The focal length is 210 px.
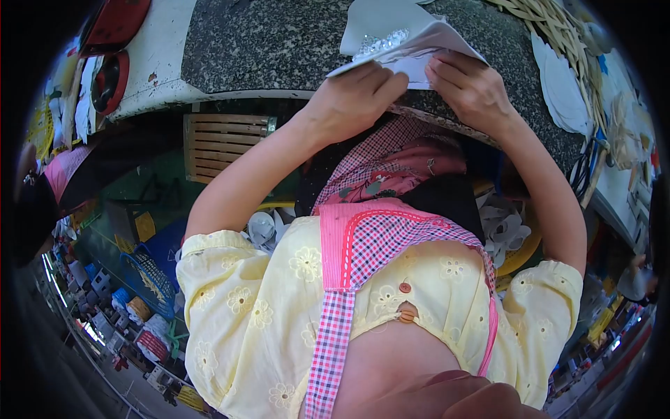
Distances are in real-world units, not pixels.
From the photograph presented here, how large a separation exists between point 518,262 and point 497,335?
1113 mm

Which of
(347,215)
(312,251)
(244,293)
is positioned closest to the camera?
(244,293)

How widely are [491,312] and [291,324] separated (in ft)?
0.623

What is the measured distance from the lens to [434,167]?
362 mm

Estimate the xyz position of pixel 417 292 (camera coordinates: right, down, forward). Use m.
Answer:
(0.079, 0.067, 0.199)

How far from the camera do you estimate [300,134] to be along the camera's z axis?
0.200 metres

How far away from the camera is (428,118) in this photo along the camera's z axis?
10.18 inches

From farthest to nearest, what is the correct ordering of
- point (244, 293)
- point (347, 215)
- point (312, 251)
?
point (347, 215) → point (312, 251) → point (244, 293)

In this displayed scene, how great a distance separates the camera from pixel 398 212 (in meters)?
0.248

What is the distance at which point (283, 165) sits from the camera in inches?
8.56

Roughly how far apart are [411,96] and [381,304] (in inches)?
9.47

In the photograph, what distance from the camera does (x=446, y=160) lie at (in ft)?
1.200

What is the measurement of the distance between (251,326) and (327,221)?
127mm

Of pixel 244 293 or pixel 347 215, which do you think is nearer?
pixel 244 293

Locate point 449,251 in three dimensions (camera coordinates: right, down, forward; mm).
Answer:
(114, 26, 200)

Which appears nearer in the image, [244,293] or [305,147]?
[244,293]

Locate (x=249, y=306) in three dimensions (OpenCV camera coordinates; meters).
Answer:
(-0.082, 0.073, 0.174)

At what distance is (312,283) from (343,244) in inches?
1.86

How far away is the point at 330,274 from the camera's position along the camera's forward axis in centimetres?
18.6

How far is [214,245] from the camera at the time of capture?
0.212 meters

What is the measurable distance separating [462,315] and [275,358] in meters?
0.167

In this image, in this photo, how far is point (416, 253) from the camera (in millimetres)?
220
